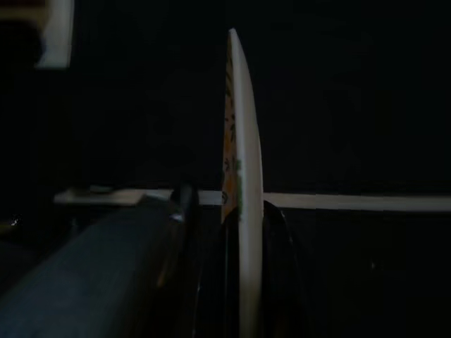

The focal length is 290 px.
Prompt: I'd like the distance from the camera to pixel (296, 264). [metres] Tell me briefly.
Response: About 0.068m from the camera.

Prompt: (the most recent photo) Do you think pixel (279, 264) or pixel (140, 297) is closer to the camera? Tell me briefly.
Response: Closer: pixel (279, 264)

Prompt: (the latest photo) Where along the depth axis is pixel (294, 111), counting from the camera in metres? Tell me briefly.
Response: Depth: 0.629m.

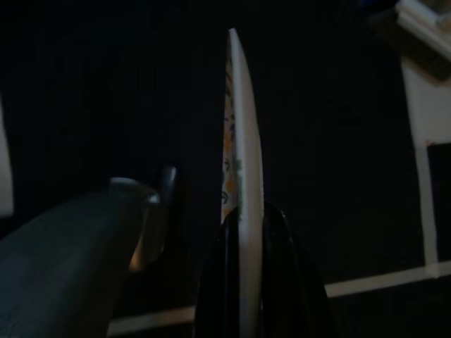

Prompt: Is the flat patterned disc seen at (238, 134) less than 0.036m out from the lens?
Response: No.

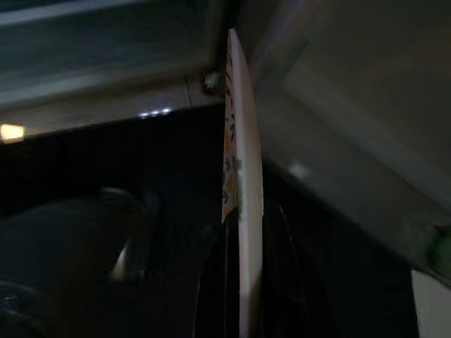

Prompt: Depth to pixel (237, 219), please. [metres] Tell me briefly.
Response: Maybe 0.078m.

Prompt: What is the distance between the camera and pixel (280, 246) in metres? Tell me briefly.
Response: It's 0.074m away.

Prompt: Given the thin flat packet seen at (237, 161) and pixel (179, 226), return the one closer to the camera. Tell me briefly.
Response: The thin flat packet seen at (237, 161) is in front.

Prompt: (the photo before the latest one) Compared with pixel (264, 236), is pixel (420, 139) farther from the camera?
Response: Yes.

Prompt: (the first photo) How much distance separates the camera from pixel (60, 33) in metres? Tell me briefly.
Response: Pixel (60, 33) sits about 0.641m away.

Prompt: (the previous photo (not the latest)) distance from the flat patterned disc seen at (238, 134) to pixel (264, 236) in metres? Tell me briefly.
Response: Around 0.029m.

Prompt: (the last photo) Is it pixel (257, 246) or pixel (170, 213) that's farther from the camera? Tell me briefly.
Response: My answer is pixel (170, 213).

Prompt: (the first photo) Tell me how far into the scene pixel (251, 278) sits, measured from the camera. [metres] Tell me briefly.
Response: About 0.070m.

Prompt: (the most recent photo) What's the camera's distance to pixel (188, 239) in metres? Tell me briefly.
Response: It's roughly 0.653m from the lens.

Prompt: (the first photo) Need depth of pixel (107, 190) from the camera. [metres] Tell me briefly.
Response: It's roughly 0.608m from the lens.

